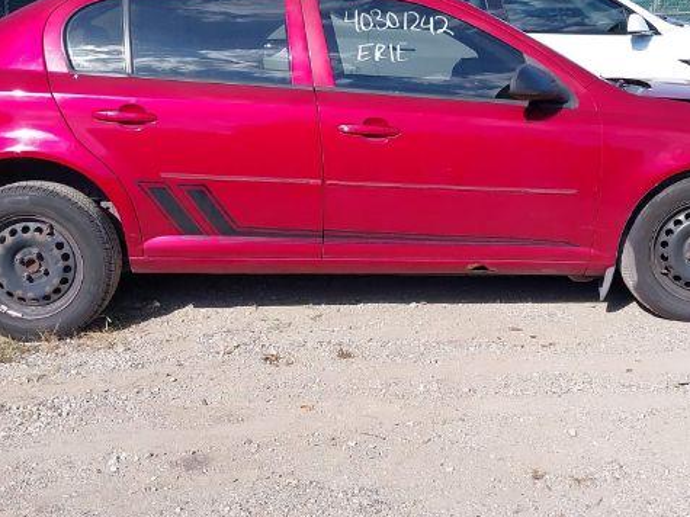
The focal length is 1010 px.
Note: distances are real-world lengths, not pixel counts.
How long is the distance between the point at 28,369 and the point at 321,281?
180 cm

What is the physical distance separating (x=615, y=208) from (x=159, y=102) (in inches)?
88.9

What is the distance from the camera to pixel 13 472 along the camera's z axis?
381 cm

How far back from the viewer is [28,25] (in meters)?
4.93

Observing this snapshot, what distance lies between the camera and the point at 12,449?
3.99 m

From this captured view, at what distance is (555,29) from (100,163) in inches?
205

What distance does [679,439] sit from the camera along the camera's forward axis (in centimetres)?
393

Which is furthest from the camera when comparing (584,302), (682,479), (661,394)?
(584,302)

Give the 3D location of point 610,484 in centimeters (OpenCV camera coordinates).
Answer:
(95, 80, 363)

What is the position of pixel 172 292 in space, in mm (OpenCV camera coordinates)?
(-970, 188, 5757)

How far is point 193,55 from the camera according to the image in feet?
16.0

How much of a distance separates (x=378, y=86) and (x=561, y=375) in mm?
1601

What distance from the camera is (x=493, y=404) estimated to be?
427cm

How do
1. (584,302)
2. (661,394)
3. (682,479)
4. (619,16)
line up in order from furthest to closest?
(619,16), (584,302), (661,394), (682,479)

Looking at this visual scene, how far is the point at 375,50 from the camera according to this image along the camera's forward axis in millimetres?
4891

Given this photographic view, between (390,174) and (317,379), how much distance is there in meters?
1.03

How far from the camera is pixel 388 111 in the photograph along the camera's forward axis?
4776 mm

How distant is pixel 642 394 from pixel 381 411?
1.13m

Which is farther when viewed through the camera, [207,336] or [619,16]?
[619,16]

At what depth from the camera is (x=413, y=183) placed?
4830 millimetres

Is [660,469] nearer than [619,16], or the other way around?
[660,469]

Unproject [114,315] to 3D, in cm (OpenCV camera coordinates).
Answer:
(-121, 30, 538)
